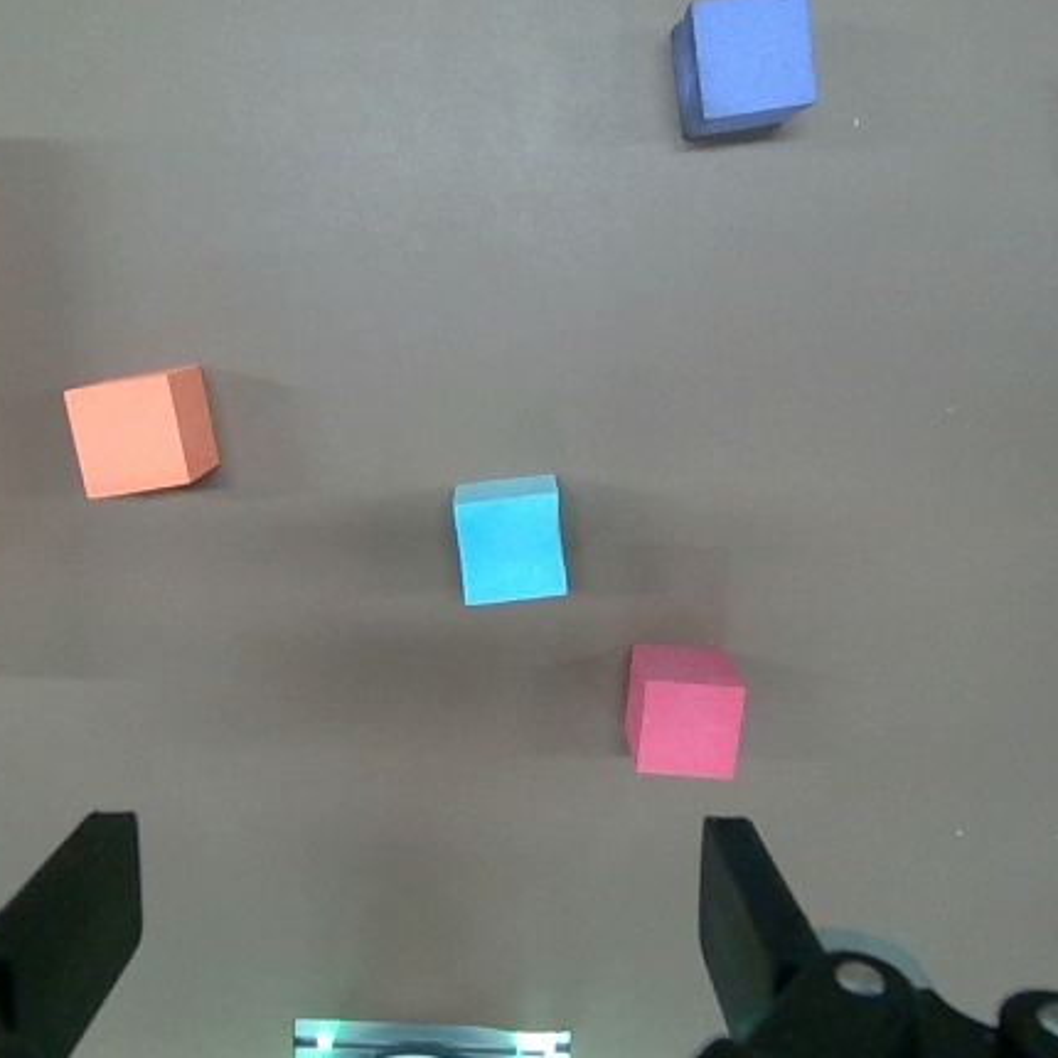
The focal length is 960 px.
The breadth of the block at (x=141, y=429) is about 3.0 inches.
